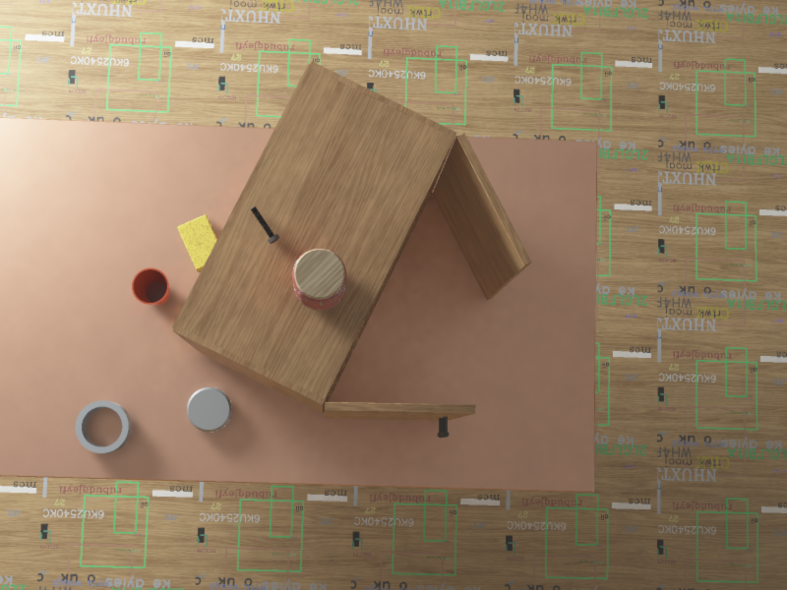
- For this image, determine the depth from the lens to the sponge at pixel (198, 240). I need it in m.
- 2.48 m
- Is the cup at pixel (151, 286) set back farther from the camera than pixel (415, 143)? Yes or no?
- yes
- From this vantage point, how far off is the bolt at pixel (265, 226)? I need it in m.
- 2.03 m
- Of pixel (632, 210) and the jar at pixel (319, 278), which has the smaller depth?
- the jar at pixel (319, 278)
